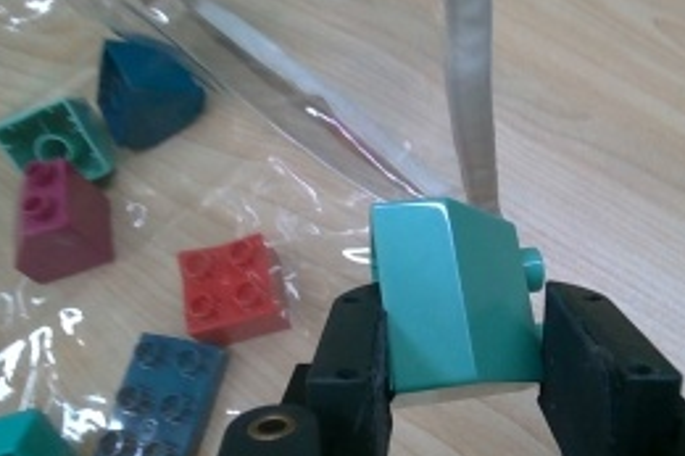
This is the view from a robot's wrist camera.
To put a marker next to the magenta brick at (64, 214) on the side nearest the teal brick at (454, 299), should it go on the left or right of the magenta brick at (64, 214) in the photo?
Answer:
right
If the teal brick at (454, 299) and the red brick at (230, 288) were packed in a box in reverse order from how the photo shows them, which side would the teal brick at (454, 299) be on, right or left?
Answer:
left
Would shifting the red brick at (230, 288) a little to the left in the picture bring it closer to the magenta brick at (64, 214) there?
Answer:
yes
